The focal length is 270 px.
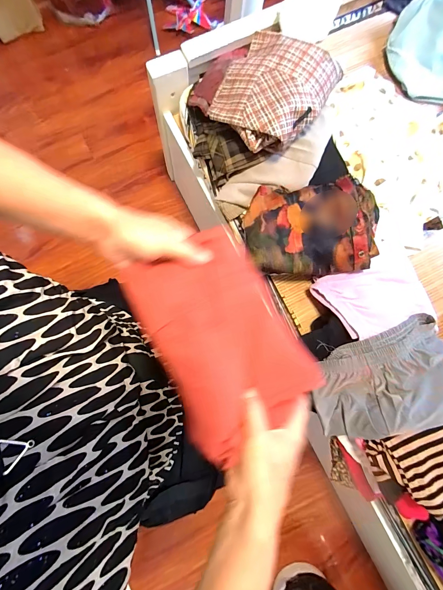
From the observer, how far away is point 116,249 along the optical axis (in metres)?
0.284

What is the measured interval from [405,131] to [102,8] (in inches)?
55.31

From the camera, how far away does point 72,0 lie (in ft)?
3.679

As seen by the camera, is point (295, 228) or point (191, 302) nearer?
point (191, 302)

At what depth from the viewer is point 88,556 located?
0.692 feet

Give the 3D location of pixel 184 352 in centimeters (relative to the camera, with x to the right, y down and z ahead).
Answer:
(-4.0, 5.9, 27.8)

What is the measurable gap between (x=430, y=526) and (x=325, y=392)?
0.383 meters

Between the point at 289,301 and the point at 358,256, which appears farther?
the point at 289,301

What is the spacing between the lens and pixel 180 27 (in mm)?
1203

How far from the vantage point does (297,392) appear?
0.311 m

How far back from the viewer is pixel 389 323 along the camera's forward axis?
1.887 ft

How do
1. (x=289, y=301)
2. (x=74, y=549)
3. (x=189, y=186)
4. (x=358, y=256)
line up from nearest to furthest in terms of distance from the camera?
1. (x=74, y=549)
2. (x=358, y=256)
3. (x=289, y=301)
4. (x=189, y=186)

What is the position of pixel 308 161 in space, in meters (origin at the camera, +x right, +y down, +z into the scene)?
(0.204, -0.319, 0.654)

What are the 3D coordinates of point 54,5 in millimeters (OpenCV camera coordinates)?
(-754, -1301, 1136)

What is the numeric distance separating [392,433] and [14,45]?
202.7 centimetres

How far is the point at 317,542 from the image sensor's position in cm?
103.9

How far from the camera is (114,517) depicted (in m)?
0.238

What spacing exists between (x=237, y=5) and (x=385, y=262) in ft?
3.569

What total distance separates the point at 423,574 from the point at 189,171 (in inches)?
51.62

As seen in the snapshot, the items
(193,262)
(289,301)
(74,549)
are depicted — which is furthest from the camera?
(289,301)

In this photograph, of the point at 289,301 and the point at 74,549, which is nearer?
the point at 74,549

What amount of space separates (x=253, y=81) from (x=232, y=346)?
602mm

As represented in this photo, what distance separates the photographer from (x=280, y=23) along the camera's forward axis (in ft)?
2.261
